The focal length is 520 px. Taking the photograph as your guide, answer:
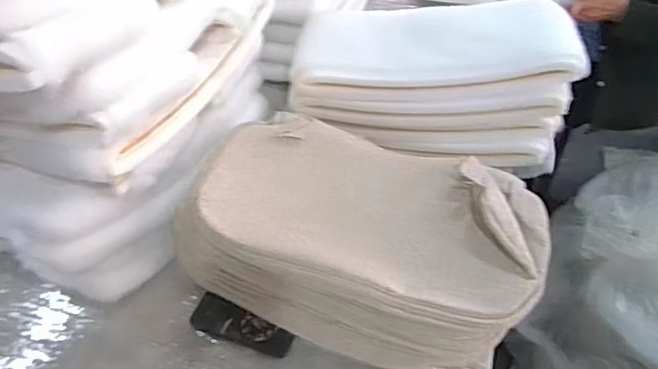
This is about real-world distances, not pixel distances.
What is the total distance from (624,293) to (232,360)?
2.519 feet

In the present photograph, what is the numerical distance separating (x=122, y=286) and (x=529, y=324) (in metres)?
0.984

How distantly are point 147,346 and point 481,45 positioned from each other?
0.704 m

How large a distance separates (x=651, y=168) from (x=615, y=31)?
35.5 centimetres

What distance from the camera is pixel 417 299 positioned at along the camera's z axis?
0.620m

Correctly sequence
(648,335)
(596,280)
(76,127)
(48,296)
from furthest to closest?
(596,280) > (648,335) > (48,296) > (76,127)

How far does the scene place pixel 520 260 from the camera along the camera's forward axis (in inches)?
25.19

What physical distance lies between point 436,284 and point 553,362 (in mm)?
829

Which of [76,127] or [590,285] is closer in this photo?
[76,127]

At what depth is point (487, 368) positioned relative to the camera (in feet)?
2.432

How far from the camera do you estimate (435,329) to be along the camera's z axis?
62.2 centimetres

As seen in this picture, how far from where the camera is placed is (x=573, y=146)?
5.738 ft

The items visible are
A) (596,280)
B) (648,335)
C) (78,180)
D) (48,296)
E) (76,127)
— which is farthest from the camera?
(596,280)

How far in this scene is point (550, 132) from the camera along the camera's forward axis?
0.874 meters

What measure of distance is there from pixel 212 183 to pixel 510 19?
0.537 m

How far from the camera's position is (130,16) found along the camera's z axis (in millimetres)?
600

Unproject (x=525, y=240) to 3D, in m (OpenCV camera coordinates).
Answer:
(0.248, 0.071, 0.659)

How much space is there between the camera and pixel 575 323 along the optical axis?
1167mm

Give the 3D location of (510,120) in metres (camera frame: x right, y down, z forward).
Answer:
(0.301, -0.106, 0.864)

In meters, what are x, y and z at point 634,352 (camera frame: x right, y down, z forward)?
(0.604, 0.333, 1.030)

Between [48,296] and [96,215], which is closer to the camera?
[96,215]

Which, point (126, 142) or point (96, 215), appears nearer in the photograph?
point (126, 142)

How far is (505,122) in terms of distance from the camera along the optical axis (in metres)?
0.866
